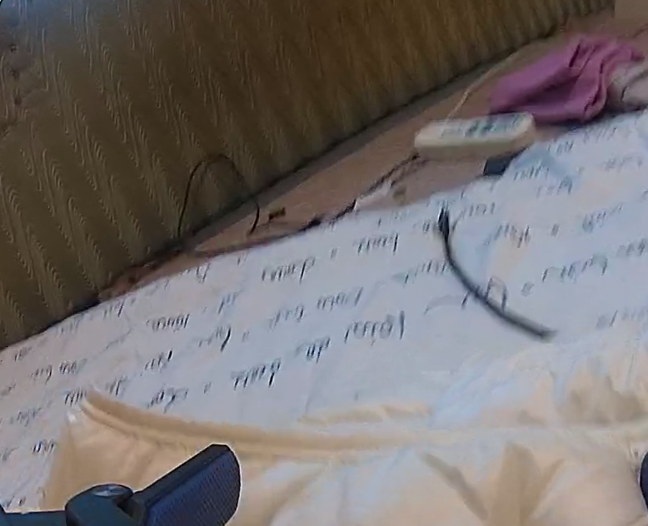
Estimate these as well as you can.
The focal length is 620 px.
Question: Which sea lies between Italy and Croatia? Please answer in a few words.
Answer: The Adriatic Sea

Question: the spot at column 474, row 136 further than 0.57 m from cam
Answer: Yes

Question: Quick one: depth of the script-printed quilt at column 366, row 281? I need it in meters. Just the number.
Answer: 0.435

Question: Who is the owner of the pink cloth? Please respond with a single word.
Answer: Unknown

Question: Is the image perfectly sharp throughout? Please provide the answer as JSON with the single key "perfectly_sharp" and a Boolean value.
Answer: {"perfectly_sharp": false}

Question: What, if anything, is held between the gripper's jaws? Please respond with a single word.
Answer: Nothing

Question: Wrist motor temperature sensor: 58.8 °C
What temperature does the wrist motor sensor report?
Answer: The wrist motor sensor reports a temperature of 58.8 °C.

